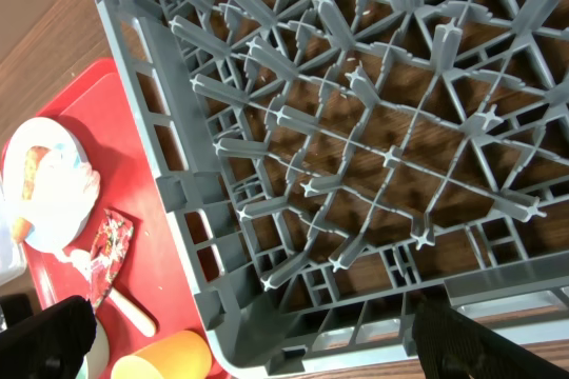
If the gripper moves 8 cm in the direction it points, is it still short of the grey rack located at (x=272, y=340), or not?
yes
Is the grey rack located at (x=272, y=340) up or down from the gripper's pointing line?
The gripper should go down.
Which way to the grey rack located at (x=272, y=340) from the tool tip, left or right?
Right, no doubt.
